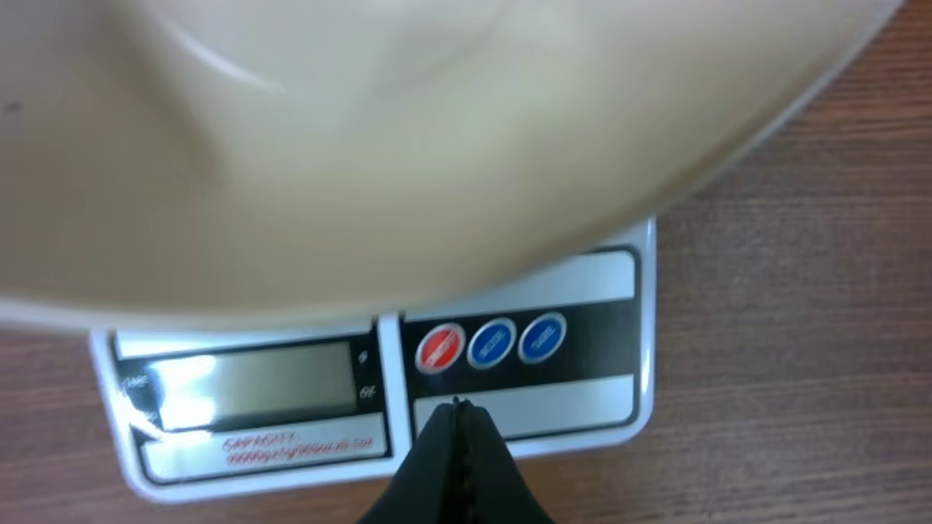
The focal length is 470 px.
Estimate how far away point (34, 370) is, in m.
0.138
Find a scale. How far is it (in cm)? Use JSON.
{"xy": [219, 459], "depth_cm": 12.9}
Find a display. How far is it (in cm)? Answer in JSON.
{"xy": [257, 386], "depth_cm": 12.7}
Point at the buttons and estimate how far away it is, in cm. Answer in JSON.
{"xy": [492, 342], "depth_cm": 13.2}
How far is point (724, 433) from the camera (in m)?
0.165
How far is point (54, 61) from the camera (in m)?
0.085
